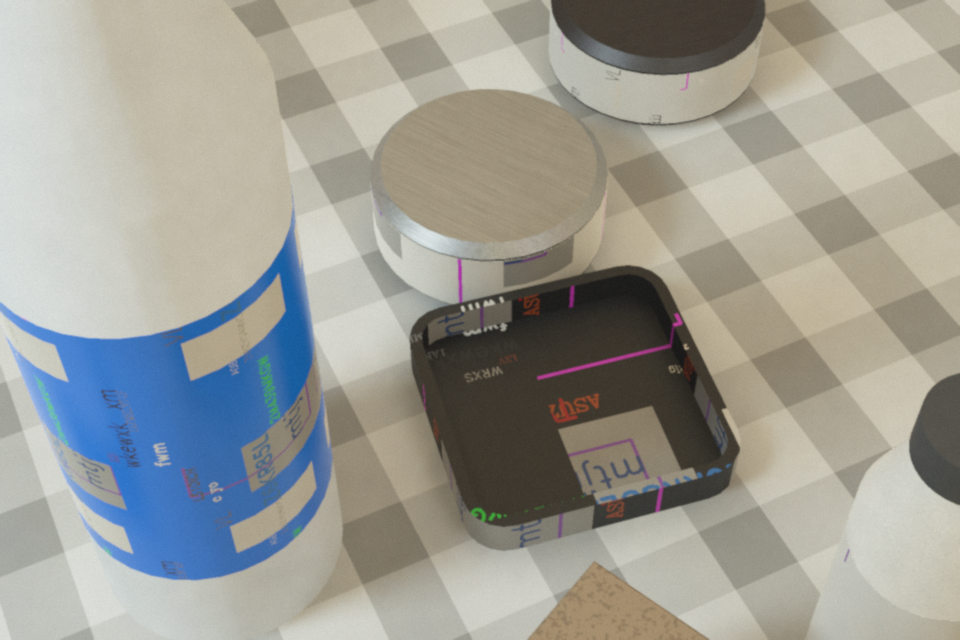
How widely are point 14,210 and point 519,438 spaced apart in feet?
0.739

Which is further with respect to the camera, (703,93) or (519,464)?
(703,93)

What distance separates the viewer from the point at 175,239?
1.024ft

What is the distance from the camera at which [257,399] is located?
368 millimetres

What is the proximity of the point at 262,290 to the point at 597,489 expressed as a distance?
17.1 cm

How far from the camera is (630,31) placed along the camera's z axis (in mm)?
569

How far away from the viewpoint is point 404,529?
1.548 ft

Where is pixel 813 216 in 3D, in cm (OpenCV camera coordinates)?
(12.5, -3.9, 55.6)

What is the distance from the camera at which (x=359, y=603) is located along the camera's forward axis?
0.455 metres

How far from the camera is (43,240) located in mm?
306

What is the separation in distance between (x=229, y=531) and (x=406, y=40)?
0.929 ft

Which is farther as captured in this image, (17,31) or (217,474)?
(217,474)

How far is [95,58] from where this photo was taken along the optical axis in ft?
0.941

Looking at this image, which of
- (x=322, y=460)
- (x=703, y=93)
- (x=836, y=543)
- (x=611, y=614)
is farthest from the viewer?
(x=703, y=93)

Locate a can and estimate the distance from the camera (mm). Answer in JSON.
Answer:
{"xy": [487, 194], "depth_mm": 516}

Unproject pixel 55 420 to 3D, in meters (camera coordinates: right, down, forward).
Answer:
(-0.106, 0.025, 0.369)

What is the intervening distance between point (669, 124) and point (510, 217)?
0.345 ft

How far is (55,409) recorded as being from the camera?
0.363 metres
